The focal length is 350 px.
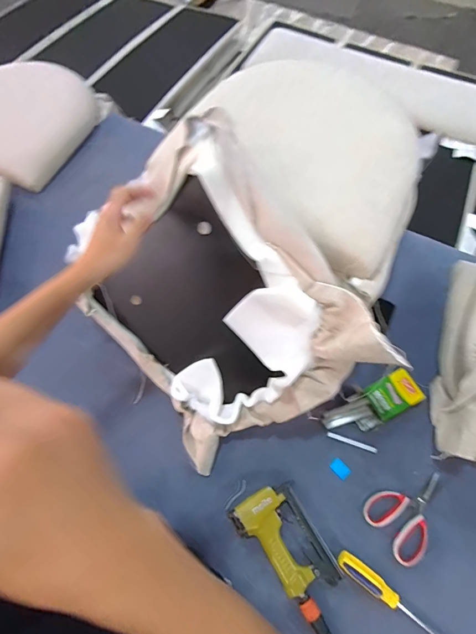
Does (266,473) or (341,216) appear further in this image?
(266,473)

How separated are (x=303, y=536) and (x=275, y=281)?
0.483 meters

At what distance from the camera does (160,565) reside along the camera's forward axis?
0.201 m

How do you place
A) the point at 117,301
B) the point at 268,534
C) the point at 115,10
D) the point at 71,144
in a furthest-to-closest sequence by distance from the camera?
the point at 115,10, the point at 71,144, the point at 117,301, the point at 268,534

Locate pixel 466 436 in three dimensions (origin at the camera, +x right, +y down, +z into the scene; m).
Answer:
(0.414, 0.217, 0.634)

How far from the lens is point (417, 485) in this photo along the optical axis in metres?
0.712

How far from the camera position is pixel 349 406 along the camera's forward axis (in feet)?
2.501

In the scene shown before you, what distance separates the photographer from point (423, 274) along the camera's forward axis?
940 millimetres

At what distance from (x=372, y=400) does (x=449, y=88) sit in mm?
1687

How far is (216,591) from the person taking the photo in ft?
0.715

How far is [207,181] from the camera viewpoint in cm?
52.1

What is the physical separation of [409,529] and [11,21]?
2.766 m

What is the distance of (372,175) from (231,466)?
61.9 centimetres

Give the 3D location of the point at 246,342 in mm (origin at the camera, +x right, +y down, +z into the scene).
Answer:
(14, 45, 620)

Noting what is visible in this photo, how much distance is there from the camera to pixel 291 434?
0.741m

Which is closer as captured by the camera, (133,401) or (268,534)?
(268,534)

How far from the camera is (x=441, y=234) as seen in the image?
1.282 metres

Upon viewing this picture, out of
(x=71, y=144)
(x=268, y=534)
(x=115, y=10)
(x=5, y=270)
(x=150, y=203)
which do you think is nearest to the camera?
(x=150, y=203)

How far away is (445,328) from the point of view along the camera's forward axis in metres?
0.830

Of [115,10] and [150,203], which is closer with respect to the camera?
[150,203]

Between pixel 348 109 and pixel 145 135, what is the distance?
2.908 ft

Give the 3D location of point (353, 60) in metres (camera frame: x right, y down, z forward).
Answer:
(0.572, -1.265, 1.726)

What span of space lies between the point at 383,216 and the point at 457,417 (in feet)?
1.314
